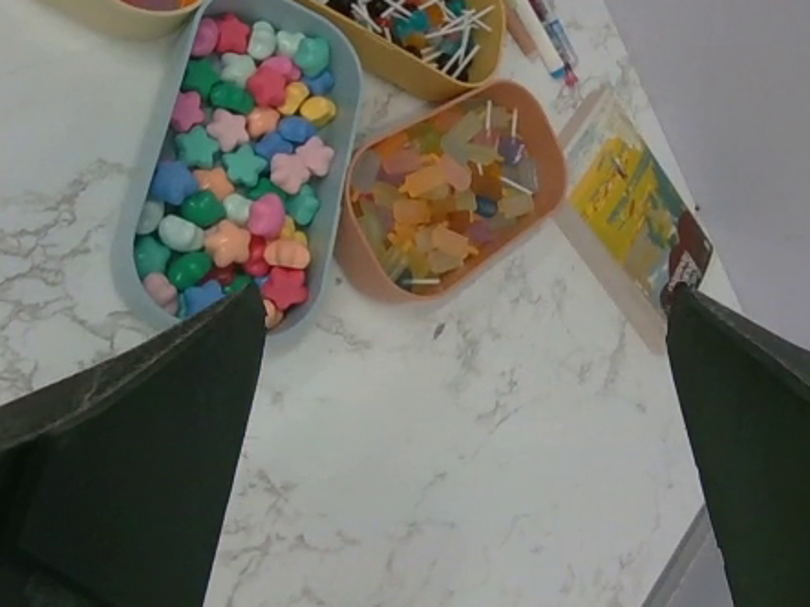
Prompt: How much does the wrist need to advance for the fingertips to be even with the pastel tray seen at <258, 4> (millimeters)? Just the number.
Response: 269

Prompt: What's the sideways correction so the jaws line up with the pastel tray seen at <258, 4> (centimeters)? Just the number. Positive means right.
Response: -11.6

